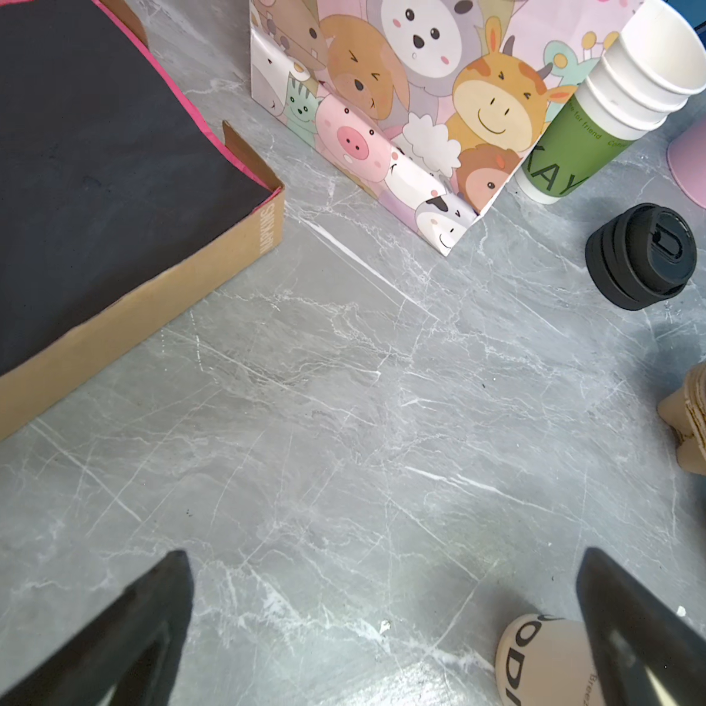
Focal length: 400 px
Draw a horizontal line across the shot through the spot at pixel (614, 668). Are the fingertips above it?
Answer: Yes
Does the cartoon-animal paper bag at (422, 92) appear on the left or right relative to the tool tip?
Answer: Right
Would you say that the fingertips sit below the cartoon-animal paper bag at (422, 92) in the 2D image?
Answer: Yes
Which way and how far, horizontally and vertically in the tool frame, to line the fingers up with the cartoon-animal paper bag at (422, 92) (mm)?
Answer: 21 millimetres right and 109 millimetres up
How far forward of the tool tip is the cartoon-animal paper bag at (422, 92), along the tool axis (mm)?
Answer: Approx. 221 millimetres
